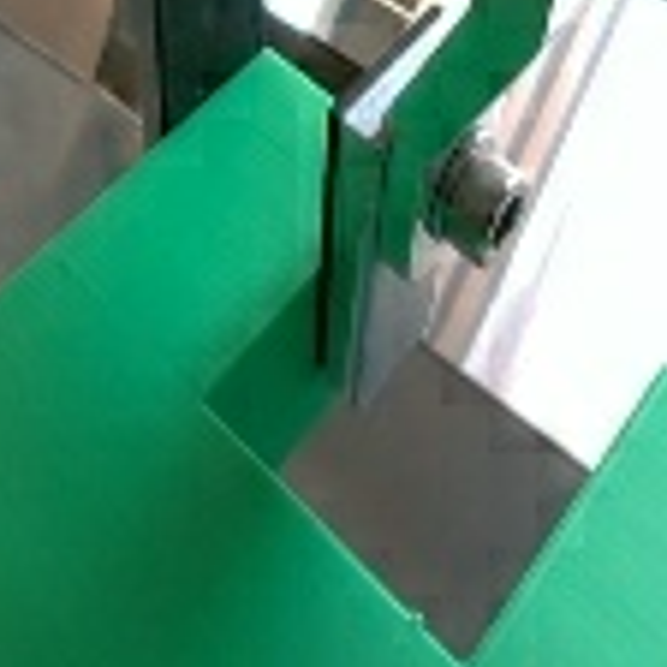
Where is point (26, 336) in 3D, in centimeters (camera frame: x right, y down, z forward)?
(-4.0, 0.0, 11.7)

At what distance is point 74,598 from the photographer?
0.328 feet

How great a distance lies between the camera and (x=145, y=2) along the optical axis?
130mm

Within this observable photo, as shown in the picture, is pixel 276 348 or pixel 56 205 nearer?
pixel 276 348

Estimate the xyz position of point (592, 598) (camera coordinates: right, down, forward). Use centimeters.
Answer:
(2.9, 2.2, 10.6)

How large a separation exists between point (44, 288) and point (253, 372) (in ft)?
0.095

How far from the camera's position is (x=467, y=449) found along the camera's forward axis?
580mm

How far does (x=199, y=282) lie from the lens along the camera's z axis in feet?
0.408

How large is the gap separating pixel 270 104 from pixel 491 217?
37 mm

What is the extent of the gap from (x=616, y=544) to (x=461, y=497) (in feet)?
1.550

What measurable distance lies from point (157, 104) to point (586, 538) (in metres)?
0.076

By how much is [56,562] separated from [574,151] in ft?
2.405

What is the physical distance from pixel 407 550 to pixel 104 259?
476 millimetres

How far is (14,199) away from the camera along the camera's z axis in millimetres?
532

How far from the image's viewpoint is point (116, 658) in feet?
0.319

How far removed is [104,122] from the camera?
66.7cm

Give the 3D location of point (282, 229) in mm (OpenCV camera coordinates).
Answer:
(-7, -11, 130)

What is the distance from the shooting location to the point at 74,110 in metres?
0.630

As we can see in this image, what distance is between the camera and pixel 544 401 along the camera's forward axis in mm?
780

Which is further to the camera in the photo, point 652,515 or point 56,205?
point 56,205

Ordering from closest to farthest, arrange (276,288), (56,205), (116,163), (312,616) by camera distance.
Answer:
(312,616) → (276,288) → (56,205) → (116,163)

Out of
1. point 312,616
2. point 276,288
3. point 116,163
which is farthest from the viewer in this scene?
point 116,163

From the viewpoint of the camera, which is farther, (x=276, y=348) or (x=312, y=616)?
(x=276, y=348)
